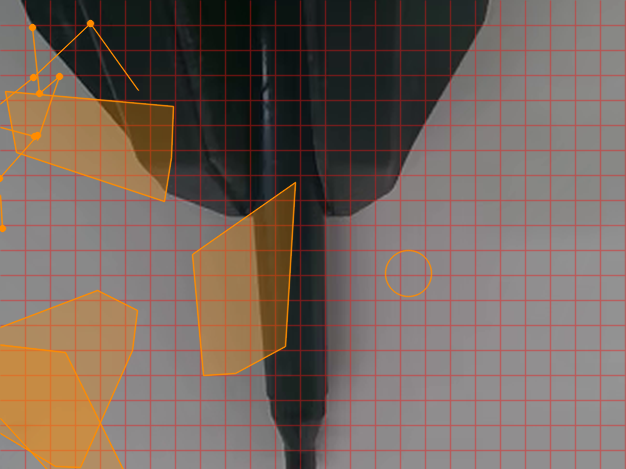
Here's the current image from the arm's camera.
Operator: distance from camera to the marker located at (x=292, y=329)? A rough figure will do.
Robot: ~4 in.
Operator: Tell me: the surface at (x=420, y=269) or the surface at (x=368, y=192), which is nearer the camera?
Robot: The surface at (x=368, y=192).
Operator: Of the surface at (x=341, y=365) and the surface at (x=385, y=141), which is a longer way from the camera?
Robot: The surface at (x=341, y=365).
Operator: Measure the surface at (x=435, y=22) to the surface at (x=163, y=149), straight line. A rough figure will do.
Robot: ~1 in.
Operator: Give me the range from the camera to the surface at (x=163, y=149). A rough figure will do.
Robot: ~3 in.
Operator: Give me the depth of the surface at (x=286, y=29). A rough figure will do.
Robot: ~3 in.
